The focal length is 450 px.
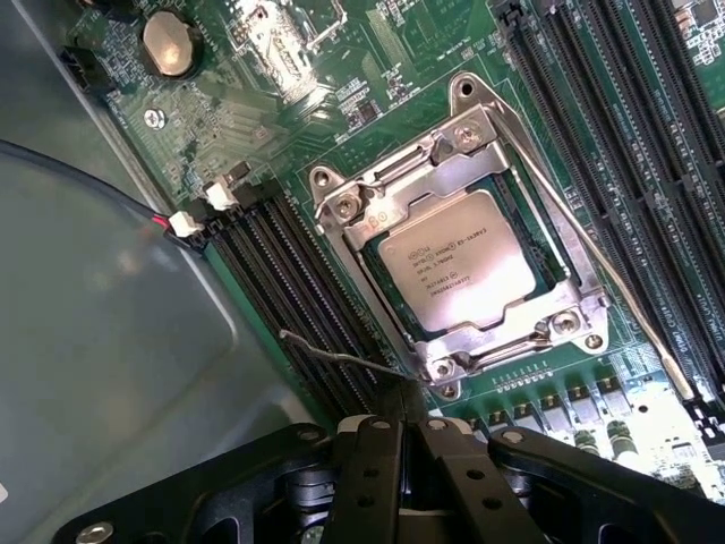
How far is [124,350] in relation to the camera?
0.466 ft

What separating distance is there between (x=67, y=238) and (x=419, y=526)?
13.5 cm

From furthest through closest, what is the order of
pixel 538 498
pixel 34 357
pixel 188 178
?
pixel 188 178
pixel 34 357
pixel 538 498

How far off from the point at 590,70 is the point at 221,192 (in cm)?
11.9

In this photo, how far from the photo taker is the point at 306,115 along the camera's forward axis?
15.5 centimetres

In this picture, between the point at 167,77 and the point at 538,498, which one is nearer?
the point at 538,498

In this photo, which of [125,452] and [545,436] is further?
[125,452]

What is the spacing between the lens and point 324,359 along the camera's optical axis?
7.27 inches

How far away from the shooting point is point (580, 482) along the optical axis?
8.6 cm

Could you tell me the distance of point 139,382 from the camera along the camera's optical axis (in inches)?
5.60

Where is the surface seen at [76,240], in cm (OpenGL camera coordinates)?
(-9.3, 1.2, -14.4)

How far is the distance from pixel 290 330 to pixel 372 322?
0.115ft

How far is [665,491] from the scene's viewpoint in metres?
0.081

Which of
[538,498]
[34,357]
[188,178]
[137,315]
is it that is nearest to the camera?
[538,498]

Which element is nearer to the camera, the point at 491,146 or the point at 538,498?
the point at 538,498

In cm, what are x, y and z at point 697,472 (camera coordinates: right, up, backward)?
(12.3, -7.2, -16.2)

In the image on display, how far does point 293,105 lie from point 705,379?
6.53 inches

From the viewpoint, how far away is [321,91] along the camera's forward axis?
0.151 metres

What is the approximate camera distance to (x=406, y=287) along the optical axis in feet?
0.519

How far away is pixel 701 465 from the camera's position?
16.0cm

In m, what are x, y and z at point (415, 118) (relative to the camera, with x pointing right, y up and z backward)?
(0.017, 0.052, -0.145)

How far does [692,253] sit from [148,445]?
0.176 metres

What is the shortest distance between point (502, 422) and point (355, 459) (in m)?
0.097
